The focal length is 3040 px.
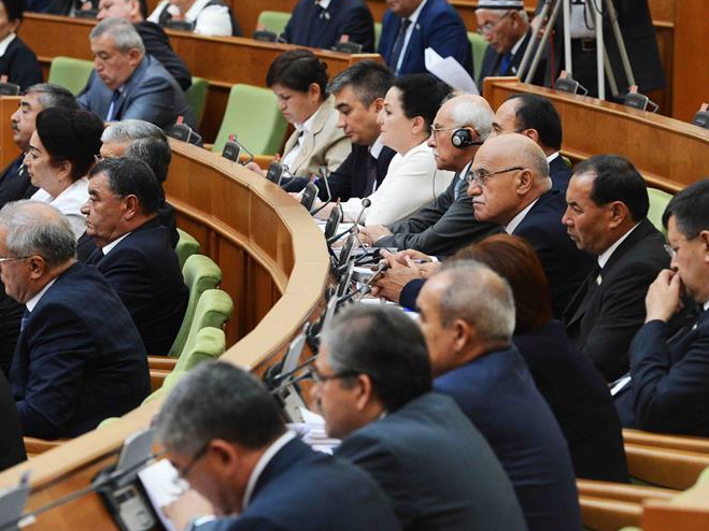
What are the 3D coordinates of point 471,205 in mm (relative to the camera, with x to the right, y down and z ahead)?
(318, -162, 8263)

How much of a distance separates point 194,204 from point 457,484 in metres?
6.22

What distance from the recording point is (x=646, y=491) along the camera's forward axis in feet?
16.8

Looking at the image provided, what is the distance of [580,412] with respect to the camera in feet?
17.7

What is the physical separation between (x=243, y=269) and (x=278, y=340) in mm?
3856

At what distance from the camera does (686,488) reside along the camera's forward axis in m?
5.45

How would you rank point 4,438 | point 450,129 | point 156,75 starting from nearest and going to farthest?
point 4,438 < point 450,129 < point 156,75

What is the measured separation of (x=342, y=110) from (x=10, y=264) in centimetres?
326

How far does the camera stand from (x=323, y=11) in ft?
44.5

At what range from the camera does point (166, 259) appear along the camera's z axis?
26.6 ft

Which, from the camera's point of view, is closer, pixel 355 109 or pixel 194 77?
pixel 355 109

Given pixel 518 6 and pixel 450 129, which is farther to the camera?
pixel 518 6

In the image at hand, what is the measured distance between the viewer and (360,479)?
3.75 metres

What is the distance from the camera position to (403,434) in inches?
158

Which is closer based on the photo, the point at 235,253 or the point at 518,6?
the point at 235,253

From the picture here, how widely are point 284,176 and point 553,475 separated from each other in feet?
17.9

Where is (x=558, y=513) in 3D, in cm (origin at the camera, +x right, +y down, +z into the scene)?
(32, 38, 471)

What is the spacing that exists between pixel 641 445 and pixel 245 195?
11.6ft

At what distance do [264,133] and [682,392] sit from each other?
21.7ft

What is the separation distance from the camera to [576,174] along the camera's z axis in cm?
713

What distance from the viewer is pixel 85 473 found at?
14.1ft

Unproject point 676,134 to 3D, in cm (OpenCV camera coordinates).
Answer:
(99, -40, 934)

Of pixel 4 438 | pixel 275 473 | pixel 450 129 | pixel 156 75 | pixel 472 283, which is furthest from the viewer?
pixel 156 75
